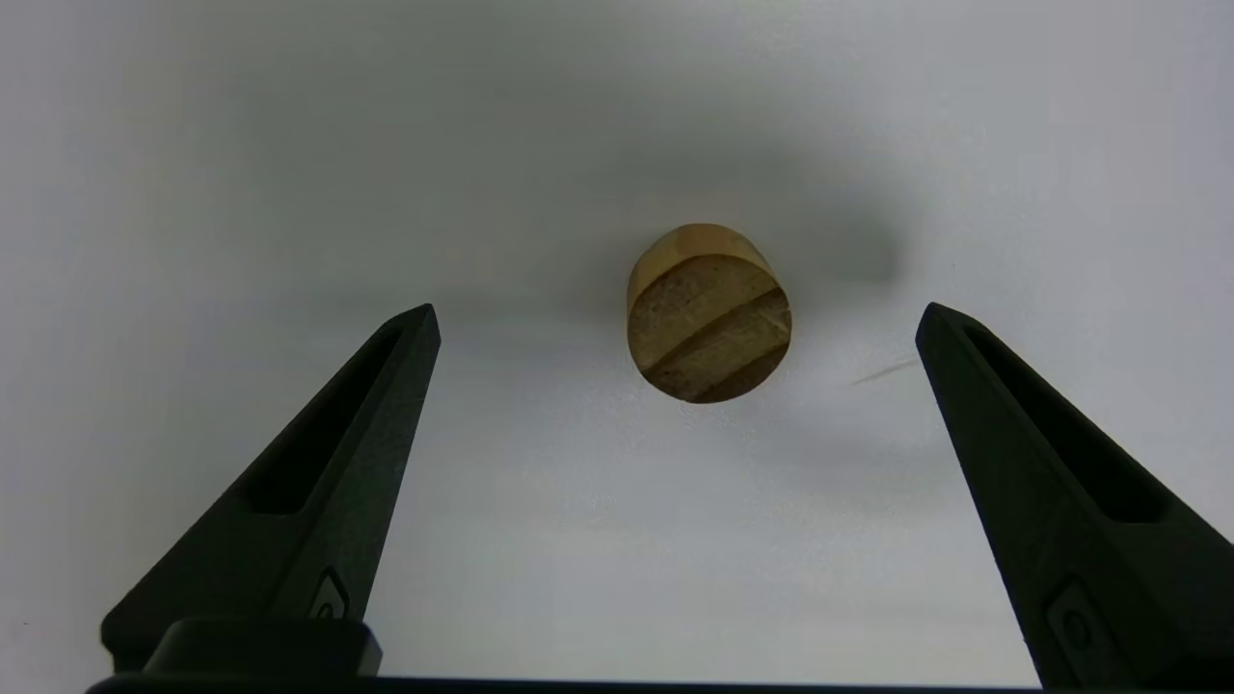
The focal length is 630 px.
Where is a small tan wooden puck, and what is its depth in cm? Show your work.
Position in the image: (709, 319)
Opposite edges: (658, 240), (746, 391)
Size in pixels = sqrt((746 - 658)^2 + (391 - 240)^2) = 175 px
Real size: about 3.5 cm
Depth = focal length * real size / size in pixels = 630 * 3.5 / 175 = 12.6 cm
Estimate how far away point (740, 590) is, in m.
0.18
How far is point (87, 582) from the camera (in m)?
0.18
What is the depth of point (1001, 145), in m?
0.13
